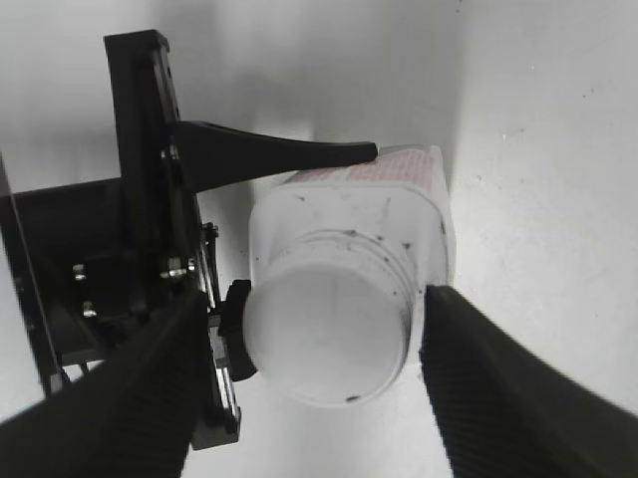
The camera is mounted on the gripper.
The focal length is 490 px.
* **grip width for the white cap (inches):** 1.6
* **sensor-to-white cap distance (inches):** 4.5
